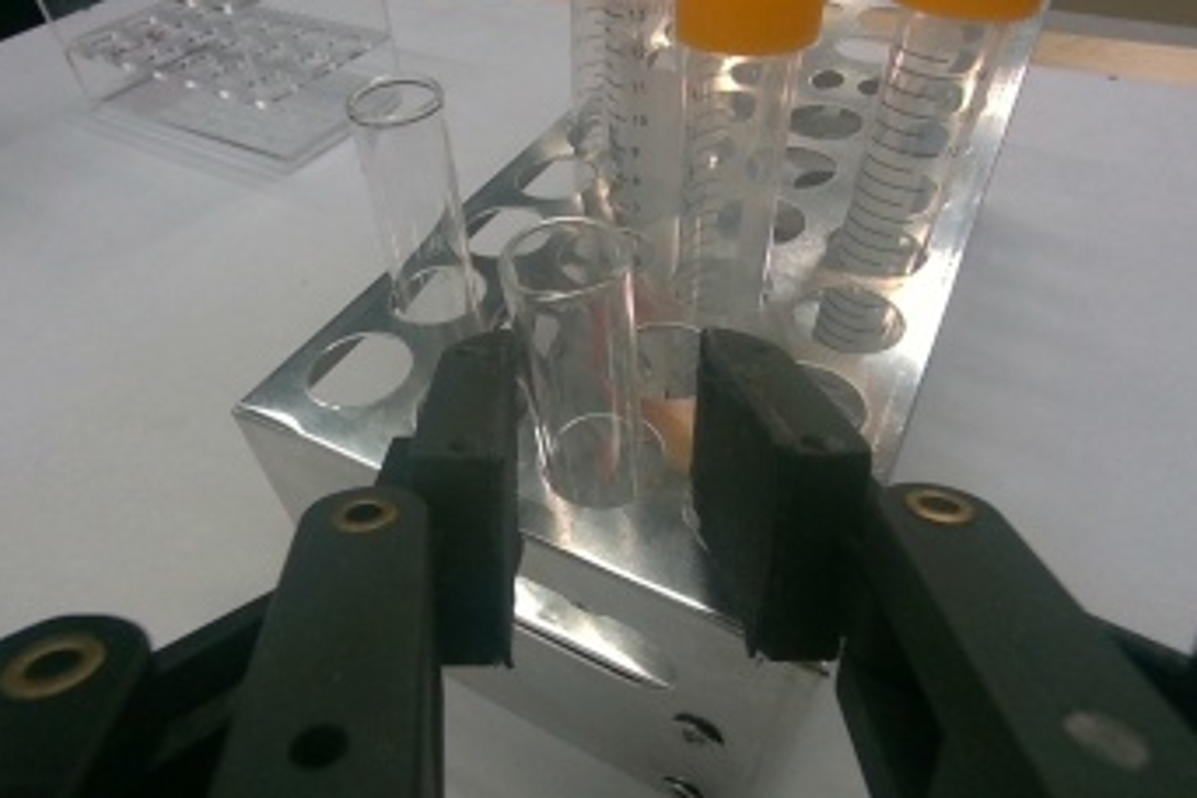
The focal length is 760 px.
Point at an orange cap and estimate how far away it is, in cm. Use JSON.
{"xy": [740, 19], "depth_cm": 10.4}
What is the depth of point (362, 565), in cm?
6.5
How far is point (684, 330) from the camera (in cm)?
13.4
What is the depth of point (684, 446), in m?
0.10
